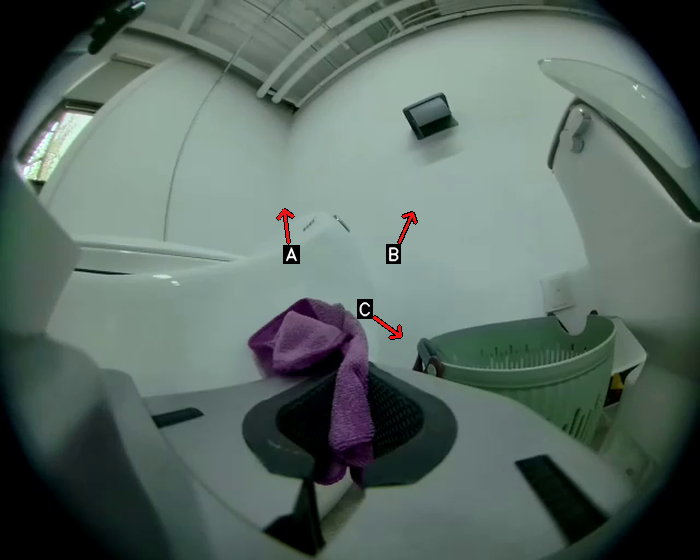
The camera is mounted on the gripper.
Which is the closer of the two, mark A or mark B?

mark B

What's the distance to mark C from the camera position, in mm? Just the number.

514

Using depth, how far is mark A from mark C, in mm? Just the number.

1096

